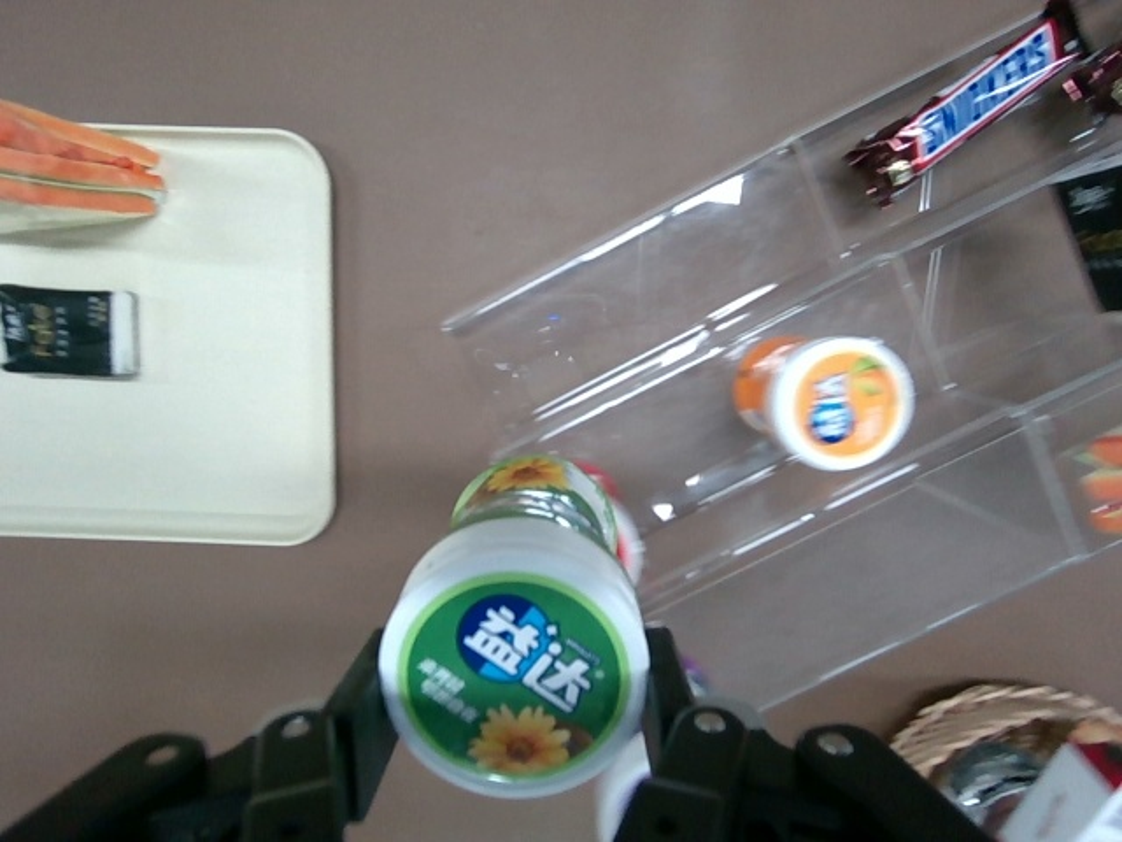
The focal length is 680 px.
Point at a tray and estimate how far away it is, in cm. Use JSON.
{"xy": [207, 448], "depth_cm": 44.9}
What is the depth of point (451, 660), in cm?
13.4
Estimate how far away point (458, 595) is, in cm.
13.2
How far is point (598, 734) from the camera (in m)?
0.137
